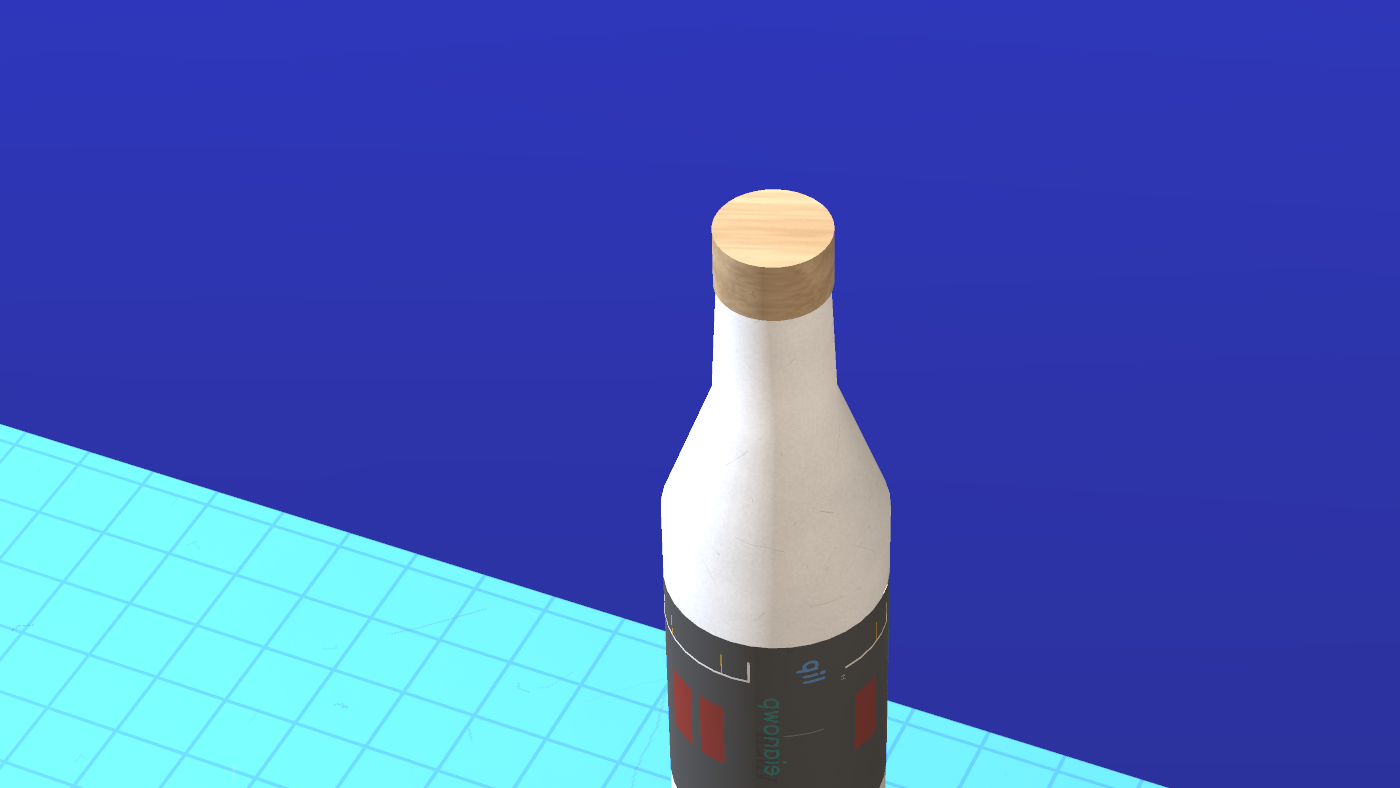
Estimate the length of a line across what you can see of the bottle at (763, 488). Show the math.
True size ≈ 5.8 cm
Edges: (664, 488), (887, 488)
Size in the image = 887 - 664 = 223 px
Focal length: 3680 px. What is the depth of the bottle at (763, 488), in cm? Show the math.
Distance from the camera = focal length * true size / size in the image = 3680 * 5.8 / 223 = 95.7 cm
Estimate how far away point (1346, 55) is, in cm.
130.9
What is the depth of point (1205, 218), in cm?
138.4
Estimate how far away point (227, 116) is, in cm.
157.6
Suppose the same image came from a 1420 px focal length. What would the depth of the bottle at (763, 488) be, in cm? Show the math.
Distance from the camera = focal length * true size / size in the image = 1420 * 5.8 / 223 = 36.9 cm
